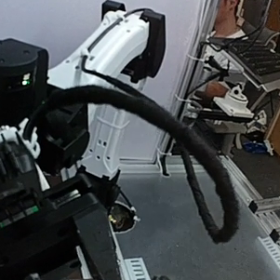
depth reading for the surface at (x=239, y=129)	62 inches
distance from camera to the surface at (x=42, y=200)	7 inches
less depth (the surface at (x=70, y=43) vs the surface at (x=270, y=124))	The surface at (x=70, y=43)
